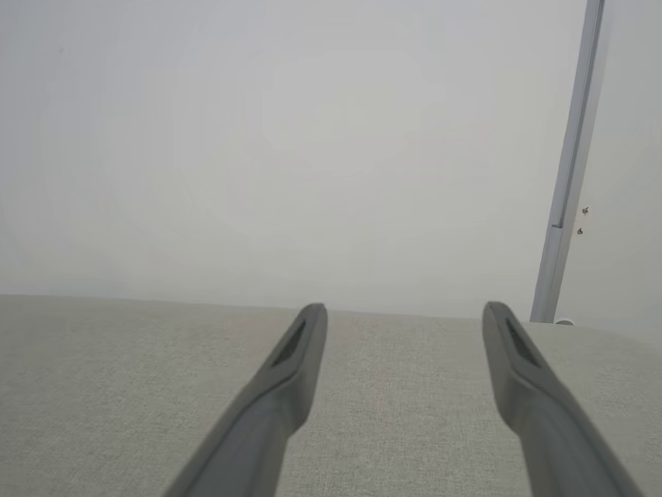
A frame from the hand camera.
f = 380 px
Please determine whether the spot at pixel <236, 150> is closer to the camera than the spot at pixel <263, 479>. no
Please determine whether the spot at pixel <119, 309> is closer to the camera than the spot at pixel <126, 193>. yes
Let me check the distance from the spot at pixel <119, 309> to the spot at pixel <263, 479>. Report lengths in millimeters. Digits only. 553
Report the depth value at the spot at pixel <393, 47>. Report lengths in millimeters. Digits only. 575
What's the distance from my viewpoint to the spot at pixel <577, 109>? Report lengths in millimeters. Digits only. 580
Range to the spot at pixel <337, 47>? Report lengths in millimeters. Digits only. 590
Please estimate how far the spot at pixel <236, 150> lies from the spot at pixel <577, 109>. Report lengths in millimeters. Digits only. 556
